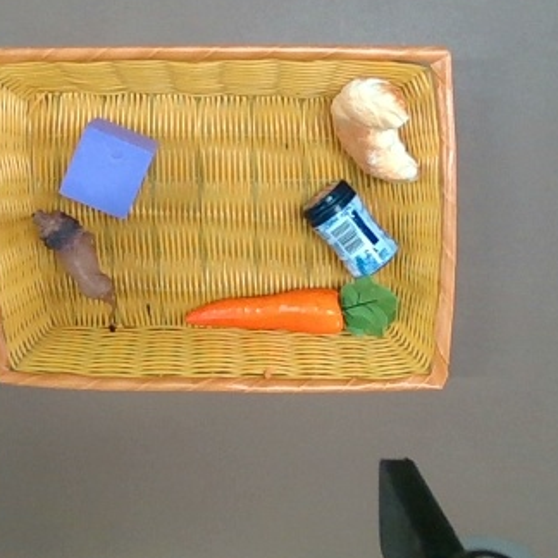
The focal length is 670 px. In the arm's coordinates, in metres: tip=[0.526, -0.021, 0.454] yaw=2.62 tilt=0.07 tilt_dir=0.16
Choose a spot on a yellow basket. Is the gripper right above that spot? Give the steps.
Yellow basket: at (216, 229)
Going straight down, the gripper lands at: (239, 215)
Offset right in the image ≈ -0.023 m
Offset up in the image ≈ -0.013 m
Image right, in the arm's axes = (cos(yaw), sin(yaw)) = (cos(2.62), sin(2.62)) = (-0.867, 0.498)
Image up, in the arm's axes = (-sin(yaw), cos(yaw)) = (-0.498, -0.867)
Move = offset right * image right + offset up * image up = -0.023 * (-0.867, 0.498) + (-0.013) * (-0.498, -0.867) = (0.026, 0.000) m
Goal = tip + move = (0.526, -0.021) + (0.026, 0.000) = (0.552, -0.021) m
Distance to move = sqrt(0.026^2 + 0.000^2) = 0.026 m
Lined up (within 0.02 m)? 0.026 >= 0.02, so no
